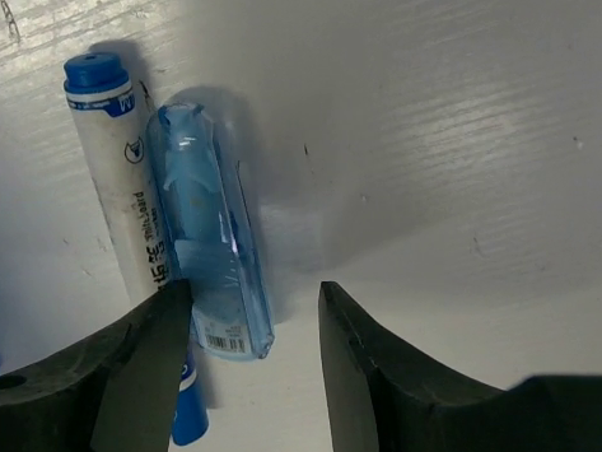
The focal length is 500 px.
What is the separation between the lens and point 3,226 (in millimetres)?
145

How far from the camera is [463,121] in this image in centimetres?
12.8

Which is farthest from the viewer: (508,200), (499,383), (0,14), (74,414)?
(499,383)

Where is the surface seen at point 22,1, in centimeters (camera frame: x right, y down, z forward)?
(-6.4, -5.1, 11.0)

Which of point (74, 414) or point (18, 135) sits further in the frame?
point (18, 135)

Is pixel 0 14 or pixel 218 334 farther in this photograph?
pixel 218 334

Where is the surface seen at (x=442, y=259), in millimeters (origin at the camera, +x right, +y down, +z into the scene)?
(42, 10, 153)

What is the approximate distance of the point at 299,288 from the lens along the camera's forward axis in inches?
6.27

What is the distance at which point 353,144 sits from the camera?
0.431 feet

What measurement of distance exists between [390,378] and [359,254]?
0.247ft

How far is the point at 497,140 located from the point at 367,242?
4.5cm

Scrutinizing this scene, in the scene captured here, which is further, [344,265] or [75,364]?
[344,265]

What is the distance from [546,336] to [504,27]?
106 mm

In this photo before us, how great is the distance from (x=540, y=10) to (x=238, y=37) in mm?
68

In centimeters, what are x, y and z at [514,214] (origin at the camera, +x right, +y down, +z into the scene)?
(6.0, -0.3, 14.4)

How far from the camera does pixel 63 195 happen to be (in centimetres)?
14.0

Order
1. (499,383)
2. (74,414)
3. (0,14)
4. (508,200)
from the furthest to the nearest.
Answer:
1. (499,383)
2. (508,200)
3. (0,14)
4. (74,414)

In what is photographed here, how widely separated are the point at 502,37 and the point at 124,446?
0.116 metres

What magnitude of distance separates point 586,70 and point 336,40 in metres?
0.060

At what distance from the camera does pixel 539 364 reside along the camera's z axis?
18.0 centimetres

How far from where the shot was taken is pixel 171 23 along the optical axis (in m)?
0.114

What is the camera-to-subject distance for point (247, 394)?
19.0 centimetres

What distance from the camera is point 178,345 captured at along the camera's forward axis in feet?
0.431
